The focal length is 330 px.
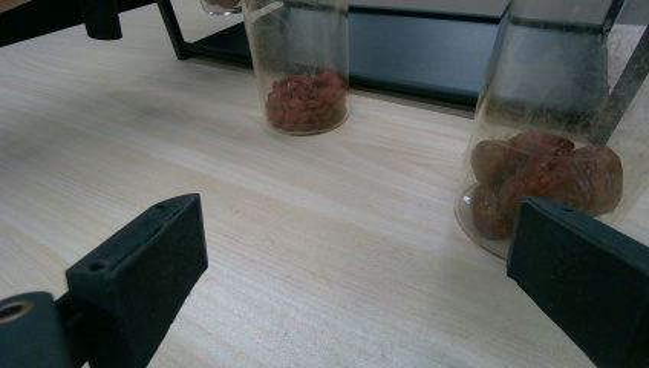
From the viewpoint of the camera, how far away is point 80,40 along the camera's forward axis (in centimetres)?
44.8

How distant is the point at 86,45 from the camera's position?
430 millimetres

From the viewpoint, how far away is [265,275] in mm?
150

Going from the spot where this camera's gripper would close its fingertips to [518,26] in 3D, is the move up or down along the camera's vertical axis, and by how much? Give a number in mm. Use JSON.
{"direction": "up", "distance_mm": 57}

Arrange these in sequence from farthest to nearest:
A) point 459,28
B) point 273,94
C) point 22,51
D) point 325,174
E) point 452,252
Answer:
1. point 22,51
2. point 459,28
3. point 273,94
4. point 325,174
5. point 452,252

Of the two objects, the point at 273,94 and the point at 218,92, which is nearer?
the point at 273,94

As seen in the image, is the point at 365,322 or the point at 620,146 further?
the point at 365,322

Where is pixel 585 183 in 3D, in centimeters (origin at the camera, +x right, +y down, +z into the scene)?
(9.0, 0.0, 11.3)

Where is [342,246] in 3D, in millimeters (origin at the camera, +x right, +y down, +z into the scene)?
(9, 30, 160)

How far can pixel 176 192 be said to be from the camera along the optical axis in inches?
7.72

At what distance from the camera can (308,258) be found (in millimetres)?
156

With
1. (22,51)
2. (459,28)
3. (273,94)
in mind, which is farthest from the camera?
(22,51)

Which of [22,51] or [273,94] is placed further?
[22,51]

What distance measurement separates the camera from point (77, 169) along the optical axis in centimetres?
22.1

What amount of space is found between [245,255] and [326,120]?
0.114m

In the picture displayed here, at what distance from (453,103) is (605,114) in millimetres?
161

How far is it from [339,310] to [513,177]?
0.086m

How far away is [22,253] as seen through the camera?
168 mm

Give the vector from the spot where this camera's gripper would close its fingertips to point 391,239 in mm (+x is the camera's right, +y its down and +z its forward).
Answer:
(23, 20, 48)

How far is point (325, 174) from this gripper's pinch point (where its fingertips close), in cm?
9.1

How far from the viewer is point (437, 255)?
0.152 meters

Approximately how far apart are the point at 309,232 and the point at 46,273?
127 mm

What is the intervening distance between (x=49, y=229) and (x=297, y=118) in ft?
0.512

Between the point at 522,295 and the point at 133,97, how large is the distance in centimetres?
32.8

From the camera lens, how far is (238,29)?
408 mm

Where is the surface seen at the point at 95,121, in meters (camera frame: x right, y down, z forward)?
(-0.187, -0.051, 0.270)

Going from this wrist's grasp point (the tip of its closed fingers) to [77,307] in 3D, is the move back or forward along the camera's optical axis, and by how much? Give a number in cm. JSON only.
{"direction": "back", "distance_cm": 5.6}
